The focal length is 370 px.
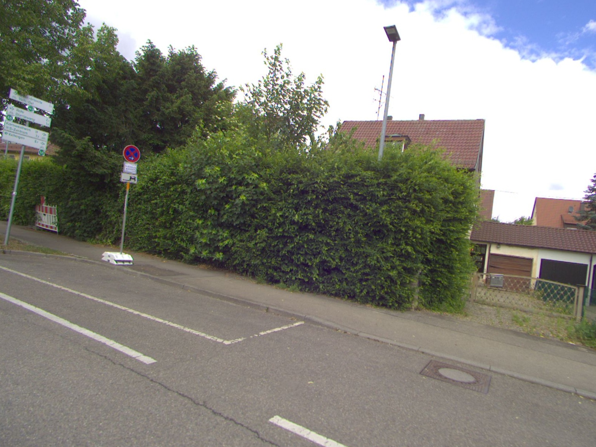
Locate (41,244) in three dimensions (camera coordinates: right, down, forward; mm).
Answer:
(-7564, 622, 11510)

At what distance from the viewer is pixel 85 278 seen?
7.82m

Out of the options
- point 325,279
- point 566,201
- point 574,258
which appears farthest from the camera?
point 566,201

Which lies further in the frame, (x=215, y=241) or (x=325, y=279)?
(x=215, y=241)

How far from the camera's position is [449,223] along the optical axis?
8.88m

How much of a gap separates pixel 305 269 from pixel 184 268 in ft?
11.5

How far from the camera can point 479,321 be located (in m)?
7.92

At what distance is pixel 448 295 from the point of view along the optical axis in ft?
29.3

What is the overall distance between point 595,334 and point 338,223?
554cm

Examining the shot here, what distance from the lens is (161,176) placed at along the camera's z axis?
1136cm

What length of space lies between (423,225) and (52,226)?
46.5 ft

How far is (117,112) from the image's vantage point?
528 inches

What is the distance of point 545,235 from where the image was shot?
2287 cm

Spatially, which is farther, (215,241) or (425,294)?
(215,241)

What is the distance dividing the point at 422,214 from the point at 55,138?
11963 mm

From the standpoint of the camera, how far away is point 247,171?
31.9 ft

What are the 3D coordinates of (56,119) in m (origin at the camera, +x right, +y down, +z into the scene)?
(-7.68, -3.19, 12.51)

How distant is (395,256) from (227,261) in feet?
15.6

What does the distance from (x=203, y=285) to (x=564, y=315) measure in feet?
34.9

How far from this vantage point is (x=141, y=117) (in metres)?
14.8

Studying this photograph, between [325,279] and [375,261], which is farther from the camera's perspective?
[325,279]

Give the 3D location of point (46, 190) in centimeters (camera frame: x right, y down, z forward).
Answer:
(-972, -120, 1507)

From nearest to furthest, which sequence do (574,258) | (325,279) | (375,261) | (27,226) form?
(375,261)
(325,279)
(27,226)
(574,258)
